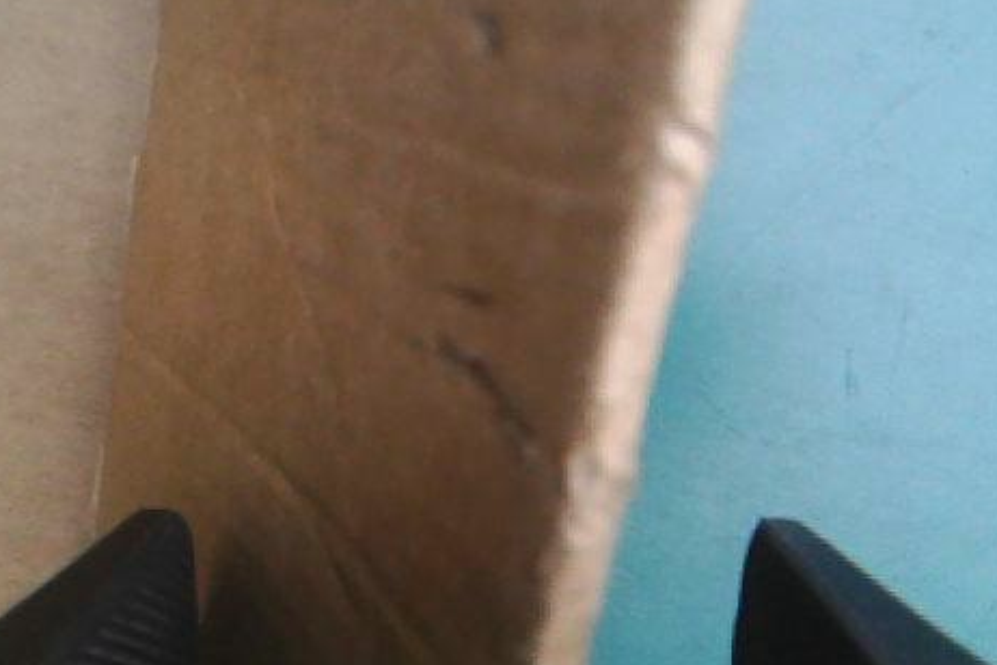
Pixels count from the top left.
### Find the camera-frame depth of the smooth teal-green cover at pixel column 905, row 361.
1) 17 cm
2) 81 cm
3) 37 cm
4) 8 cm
1)

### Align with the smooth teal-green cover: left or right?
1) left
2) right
2)

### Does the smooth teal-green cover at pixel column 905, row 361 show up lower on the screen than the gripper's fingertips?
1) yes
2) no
2)

